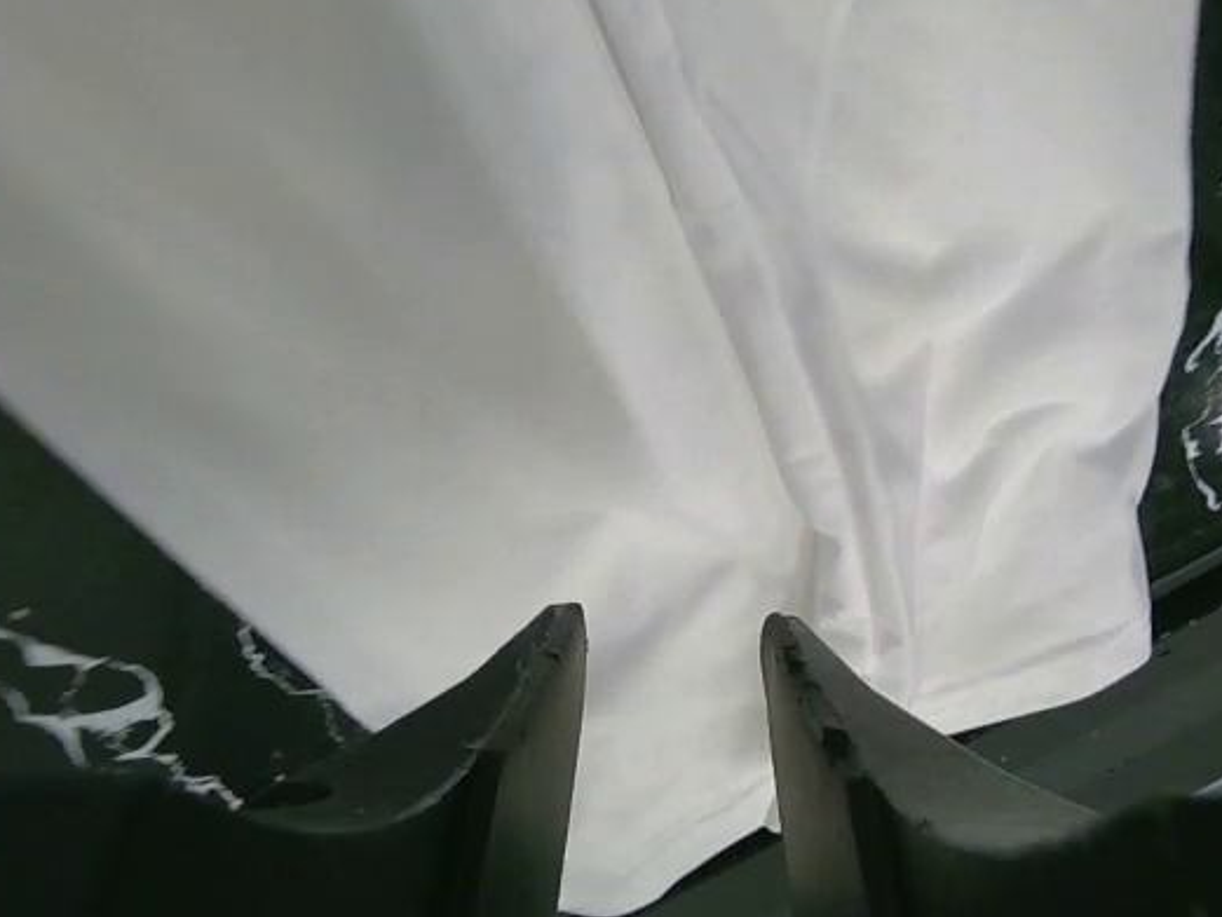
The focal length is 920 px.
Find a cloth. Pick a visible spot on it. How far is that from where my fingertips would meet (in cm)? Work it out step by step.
Where the fingertips would meet: at (674, 631), depth ≈ 14.9 cm
Cloth: at (679, 287), depth ≈ 18.0 cm
Forward = object depth - fingertip depth = 18.0 - 14.9 = 3.1 cm
Right of the fingertips ≈ 0.0 cm
Down from the fingertips ≈ -6.4 cm
Distance = sqrt(forward^2 + right^2 + down^2) = sqrt(3.1^2 + 0.0^2 + (-6.4)^2) = 7.1 cm
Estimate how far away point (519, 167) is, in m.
0.15
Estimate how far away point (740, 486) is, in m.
0.21
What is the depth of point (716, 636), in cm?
23.0
